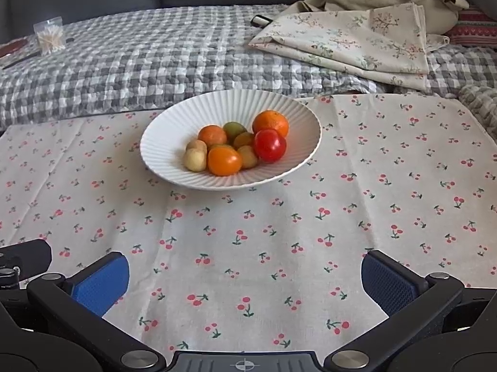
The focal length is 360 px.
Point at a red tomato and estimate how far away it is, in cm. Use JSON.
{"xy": [268, 142], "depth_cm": 39.1}
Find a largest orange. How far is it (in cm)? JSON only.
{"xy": [268, 119], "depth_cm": 41.7}
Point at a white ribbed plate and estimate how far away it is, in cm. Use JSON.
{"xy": [168, 134], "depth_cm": 45.2}
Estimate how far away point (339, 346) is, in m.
0.243
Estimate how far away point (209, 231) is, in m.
0.355
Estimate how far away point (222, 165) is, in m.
0.387
